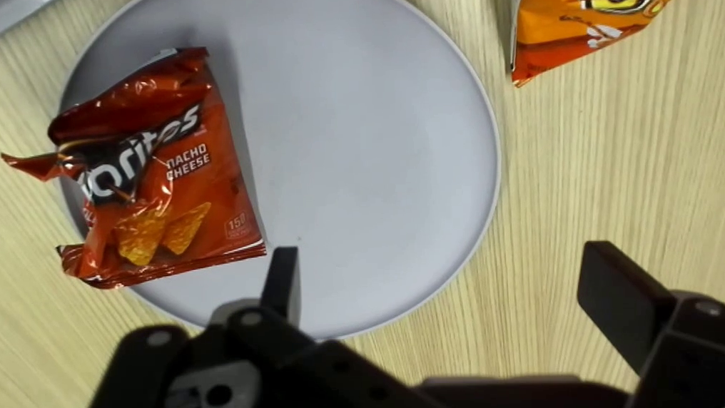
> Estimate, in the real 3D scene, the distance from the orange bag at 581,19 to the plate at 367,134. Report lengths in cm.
13
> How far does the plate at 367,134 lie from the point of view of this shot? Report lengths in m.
0.31
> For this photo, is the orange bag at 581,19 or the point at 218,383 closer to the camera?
point at 218,383
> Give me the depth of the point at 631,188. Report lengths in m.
0.35
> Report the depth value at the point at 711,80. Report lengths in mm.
311
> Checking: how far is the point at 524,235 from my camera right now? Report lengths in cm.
37
